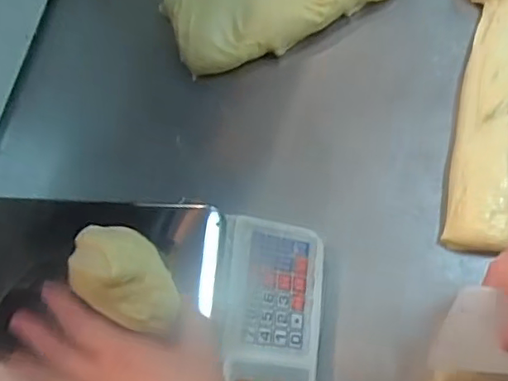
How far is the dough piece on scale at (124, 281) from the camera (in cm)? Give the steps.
Endpoints: (67, 281), (173, 281)
Real size ≈ 8.6 cm
Size in the image = 173 - 67 = 106 px
Focal length ≈ 560 px
Depth = focal length × real size / size in the image = 560 × 8.6 / 106 = 45.4 cm
